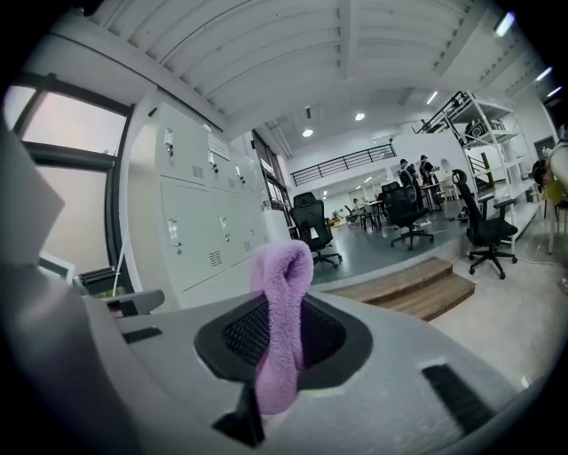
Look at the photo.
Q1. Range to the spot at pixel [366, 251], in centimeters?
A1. ~211.1 cm

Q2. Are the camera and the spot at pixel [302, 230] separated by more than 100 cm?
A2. Yep

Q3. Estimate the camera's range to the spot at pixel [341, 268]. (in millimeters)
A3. ~1869 mm

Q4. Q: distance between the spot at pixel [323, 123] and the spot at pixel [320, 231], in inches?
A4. ~181.3 in

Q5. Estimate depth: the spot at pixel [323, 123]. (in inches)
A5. ~167.9 in

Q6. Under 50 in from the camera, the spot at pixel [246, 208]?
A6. Yep

